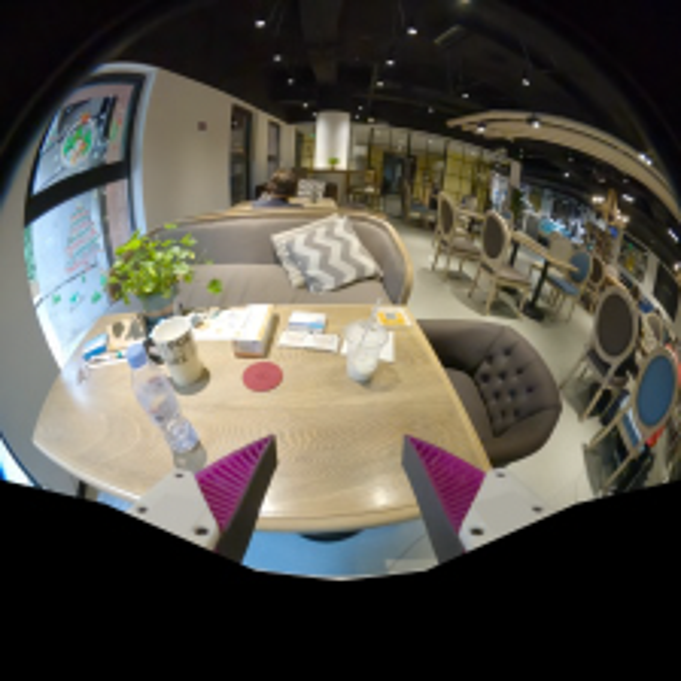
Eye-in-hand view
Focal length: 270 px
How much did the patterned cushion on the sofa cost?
I can't tell its price from a photo.
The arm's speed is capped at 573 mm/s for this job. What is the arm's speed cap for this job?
The arm's speed is capped at 573 mm/s.
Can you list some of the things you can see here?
Table, plant, bottle, mug, glass, cushion, sofa, chairs
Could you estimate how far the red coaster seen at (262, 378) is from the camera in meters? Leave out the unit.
0.549
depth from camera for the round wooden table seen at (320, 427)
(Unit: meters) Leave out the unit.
0.466
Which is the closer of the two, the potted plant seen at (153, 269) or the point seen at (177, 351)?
point seen at (177, 351)
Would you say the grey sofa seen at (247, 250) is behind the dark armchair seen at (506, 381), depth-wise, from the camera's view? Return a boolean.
True
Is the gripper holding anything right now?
No, its jaws are open with nothing between them.
